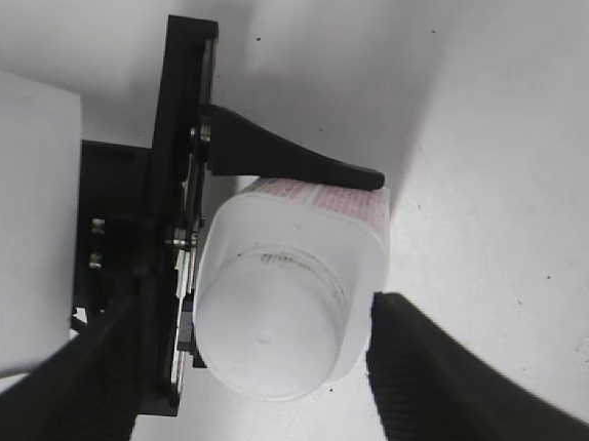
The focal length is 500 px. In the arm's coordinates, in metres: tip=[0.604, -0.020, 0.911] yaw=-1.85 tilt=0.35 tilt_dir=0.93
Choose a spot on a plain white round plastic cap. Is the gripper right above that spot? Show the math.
Plain white round plastic cap: at (268, 325)
Going straight down, the gripper lands at: (267, 318)
Gap right in the image ≈ 0.001 m
Gap up in the image ≈ -0.002 m
Image right, in the arm's axes = (cos(yaw), sin(yaw)) = (cos(-1.85), sin(-1.85)) = (-0.276, -0.961)
Image up, in the arm's axes = (-sin(yaw), cos(yaw)) = (0.961, -0.276)
Move = gap right × image right + gap up × image up = 0.001 × (-0.276, -0.961) + (-0.002) × (0.961, -0.276) = (-0.002, 0.000) m
New position = tip + move = (0.604, -0.020) + (-0.002, 0.000) = (0.602, -0.020) m
Length of the move = √((-0.002)² + 0.000²) = 0.002 m
Lined up (within 0.02 m)? 0.002 < 0.02, so yes
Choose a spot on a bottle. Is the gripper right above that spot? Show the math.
Bottle: at (293, 267)
Going straight down, the gripper lands at: (267, 318)
Gap right in the image ≈ 0.005 m
Gap up in the image ≈ 0.012 m
Image right, in the arm's axes = (cos(yaw), sin(yaw)) = (cos(-1.85), sin(-1.85)) = (-0.276, -0.961)
Image up, in the arm's axes = (-sin(yaw), cos(yaw)) = (0.961, -0.276)
Move = gap right × image right + gap up × image up = 0.005 × (-0.276, -0.961) + 0.012 × (0.961, -0.276) = (0.010, -0.008) m
New position = tip + move = (0.604, -0.020) + (0.010, -0.008) = (0.614, -0.028) m
Length of the move = √(0.010² + (-0.008)²) = 0.013 m
Lined up (within 0.02 m)? 0.013 < 0.02, so yes
